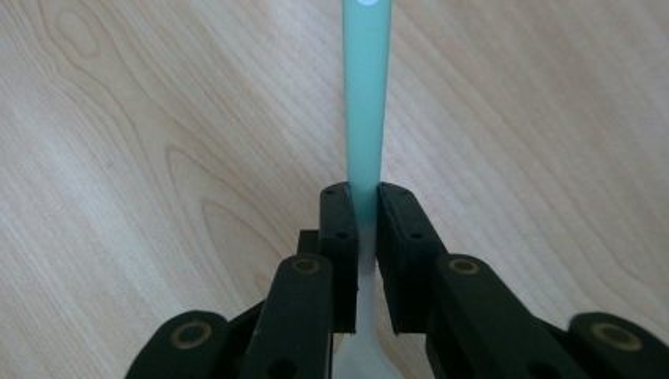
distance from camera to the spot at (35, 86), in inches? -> 6.0 in
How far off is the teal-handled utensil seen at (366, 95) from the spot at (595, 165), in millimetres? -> 123 mm
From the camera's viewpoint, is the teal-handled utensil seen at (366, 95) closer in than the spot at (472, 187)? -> Yes
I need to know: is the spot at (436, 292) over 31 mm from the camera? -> Yes
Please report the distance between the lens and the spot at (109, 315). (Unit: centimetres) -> 14.9 cm
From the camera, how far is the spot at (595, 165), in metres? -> 0.147 m
